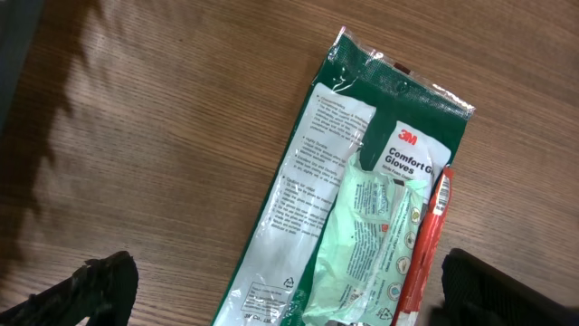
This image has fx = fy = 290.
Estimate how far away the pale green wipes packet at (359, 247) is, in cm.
20.3
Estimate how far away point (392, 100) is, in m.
0.236
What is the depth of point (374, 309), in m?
0.203
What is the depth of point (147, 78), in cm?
21.6
